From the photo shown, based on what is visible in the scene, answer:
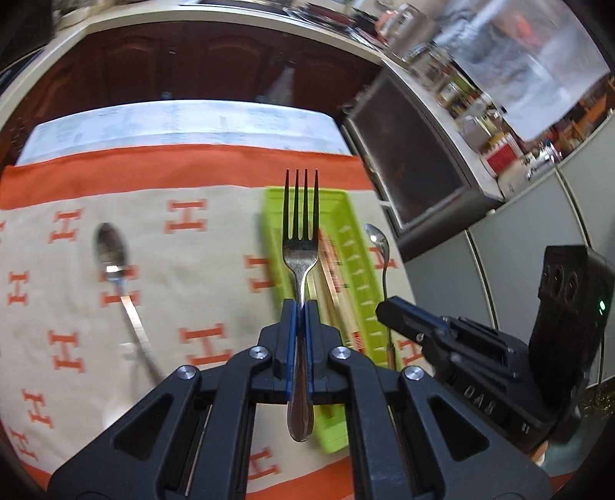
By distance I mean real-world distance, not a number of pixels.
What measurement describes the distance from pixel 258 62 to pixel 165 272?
739mm

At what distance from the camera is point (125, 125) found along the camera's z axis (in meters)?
0.263

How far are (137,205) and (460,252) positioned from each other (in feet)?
2.300

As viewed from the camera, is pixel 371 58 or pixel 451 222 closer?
pixel 451 222

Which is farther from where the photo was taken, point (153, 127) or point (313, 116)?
point (313, 116)

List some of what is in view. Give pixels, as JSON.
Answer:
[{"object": "fork", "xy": [301, 245]}]

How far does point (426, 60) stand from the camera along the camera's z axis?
62.4 centimetres

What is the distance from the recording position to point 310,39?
56.2 cm

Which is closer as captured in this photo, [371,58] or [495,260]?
[495,260]

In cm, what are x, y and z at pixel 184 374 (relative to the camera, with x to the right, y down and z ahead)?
(-3.9, 4.4, 6.2)

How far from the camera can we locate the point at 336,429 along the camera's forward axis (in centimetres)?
19.7

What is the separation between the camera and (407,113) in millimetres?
638

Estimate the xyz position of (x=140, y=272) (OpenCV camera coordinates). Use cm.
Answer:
(-16.7, 3.2, 20.3)

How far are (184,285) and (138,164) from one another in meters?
0.176

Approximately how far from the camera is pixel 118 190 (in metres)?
0.222

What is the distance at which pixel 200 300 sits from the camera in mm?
218

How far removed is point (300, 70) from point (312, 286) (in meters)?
0.768

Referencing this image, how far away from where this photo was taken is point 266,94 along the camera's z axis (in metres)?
0.741
